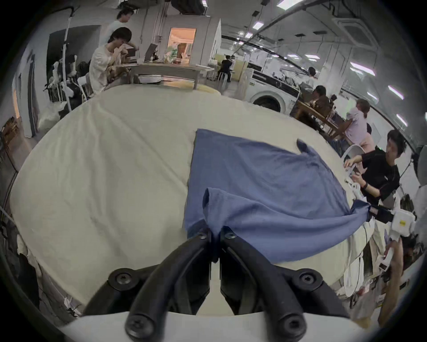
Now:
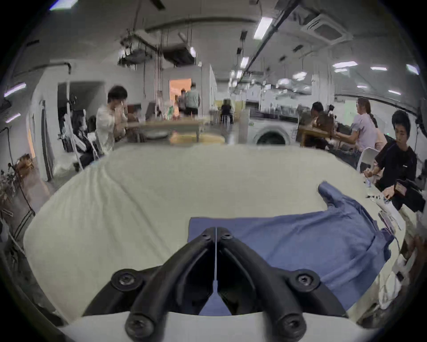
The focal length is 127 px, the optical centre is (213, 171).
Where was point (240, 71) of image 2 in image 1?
[250, 33]
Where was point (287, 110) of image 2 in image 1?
[290, 81]
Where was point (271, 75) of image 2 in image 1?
[282, 47]
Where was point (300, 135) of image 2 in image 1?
[296, 109]
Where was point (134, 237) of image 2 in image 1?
[134, 161]
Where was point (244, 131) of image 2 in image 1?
[243, 89]
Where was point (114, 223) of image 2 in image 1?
[111, 150]
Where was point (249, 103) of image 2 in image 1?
[252, 66]
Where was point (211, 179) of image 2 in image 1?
[210, 120]
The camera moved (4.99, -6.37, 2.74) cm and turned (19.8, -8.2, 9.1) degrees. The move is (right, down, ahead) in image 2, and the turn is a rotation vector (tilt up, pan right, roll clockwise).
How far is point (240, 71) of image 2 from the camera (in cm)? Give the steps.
Same point in image 1: (250, 33)
Lens distortion: too large to triangulate
Depth by eye ≈ 597.0 cm
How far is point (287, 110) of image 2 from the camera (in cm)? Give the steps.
Same point in image 1: (290, 81)
Lens distortion: too large to triangulate
Depth by eye ≈ 134.0 cm
